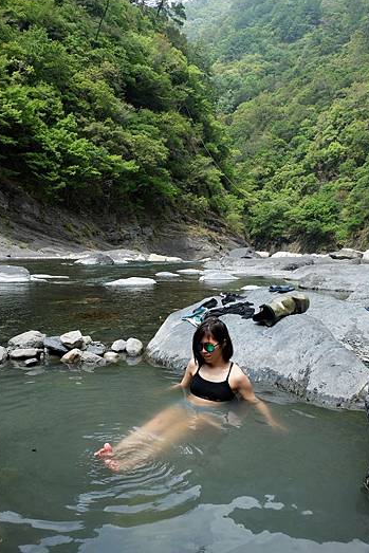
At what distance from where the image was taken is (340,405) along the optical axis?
434 centimetres

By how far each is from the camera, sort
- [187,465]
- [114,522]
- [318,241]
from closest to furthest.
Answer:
[114,522] < [187,465] < [318,241]

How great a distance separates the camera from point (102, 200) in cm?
3244

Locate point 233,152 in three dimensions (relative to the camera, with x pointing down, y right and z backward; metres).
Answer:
(-14.51, 5.71, -54.62)

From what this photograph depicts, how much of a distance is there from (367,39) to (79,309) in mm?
86540

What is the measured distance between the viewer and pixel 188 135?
1676 inches

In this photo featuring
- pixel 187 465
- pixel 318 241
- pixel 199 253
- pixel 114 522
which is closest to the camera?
pixel 114 522

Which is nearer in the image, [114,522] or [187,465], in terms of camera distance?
[114,522]

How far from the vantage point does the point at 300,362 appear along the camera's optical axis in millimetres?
4976

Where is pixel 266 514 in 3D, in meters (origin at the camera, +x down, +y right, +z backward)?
(1.31, 0.45, -2.52)

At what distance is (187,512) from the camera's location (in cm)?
252

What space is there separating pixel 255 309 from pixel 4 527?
4.90m

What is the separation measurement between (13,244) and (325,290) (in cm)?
1528

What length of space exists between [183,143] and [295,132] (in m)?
35.7

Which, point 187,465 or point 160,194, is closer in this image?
point 187,465

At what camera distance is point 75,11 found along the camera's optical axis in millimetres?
38451

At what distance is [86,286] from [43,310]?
383 centimetres

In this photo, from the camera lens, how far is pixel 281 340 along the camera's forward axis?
5381 millimetres

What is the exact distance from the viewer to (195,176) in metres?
40.4

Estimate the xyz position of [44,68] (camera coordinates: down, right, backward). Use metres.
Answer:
(-13.48, -9.04, -30.09)

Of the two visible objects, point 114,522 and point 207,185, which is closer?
point 114,522

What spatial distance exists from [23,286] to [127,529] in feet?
35.3

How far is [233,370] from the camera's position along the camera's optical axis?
4.23m
